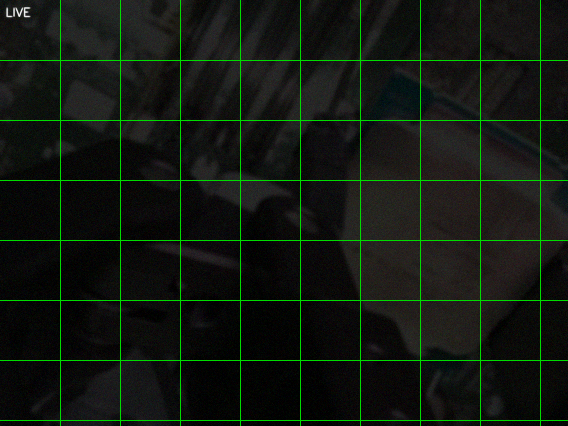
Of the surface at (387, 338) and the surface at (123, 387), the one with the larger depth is the surface at (123, 387).
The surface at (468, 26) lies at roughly 211 mm from the camera.
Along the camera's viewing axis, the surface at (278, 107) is 231 mm out.
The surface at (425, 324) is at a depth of 152 mm.
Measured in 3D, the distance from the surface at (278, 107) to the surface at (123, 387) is 145 mm.
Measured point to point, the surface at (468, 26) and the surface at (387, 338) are 142 mm apart.
